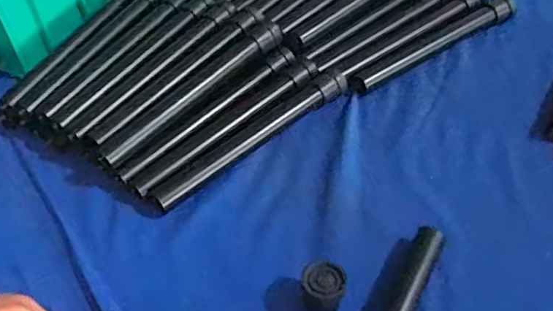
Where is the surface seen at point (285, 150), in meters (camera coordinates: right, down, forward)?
(0.010, -0.005, 0.572)

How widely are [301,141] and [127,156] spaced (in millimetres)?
177

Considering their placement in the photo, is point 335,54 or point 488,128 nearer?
point 488,128

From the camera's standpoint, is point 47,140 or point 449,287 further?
point 47,140

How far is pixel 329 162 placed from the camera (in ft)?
1.83

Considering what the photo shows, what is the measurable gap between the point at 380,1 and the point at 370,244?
1.145 ft

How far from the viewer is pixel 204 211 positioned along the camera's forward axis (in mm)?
521

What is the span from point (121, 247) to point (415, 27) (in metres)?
0.43

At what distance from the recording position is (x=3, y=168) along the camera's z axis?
572mm

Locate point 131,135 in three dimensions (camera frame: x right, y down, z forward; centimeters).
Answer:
(-14.2, -2.0, 54.3)

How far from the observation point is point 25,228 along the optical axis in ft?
1.75

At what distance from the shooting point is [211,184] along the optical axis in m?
0.55

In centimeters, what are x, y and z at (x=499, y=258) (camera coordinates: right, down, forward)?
(19.1, 8.9, 47.3)

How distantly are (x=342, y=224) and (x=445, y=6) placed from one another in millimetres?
351

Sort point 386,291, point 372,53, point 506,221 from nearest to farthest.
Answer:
point 386,291
point 506,221
point 372,53

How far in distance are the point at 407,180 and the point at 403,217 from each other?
4.6 cm

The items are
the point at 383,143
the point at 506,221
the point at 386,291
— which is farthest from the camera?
the point at 383,143

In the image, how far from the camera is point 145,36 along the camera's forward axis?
641 mm

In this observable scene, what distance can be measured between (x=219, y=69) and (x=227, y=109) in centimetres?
4.5

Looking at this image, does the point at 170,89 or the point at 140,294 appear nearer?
the point at 140,294

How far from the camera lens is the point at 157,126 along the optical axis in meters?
0.56

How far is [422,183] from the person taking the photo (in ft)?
1.74

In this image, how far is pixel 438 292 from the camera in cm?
44.9
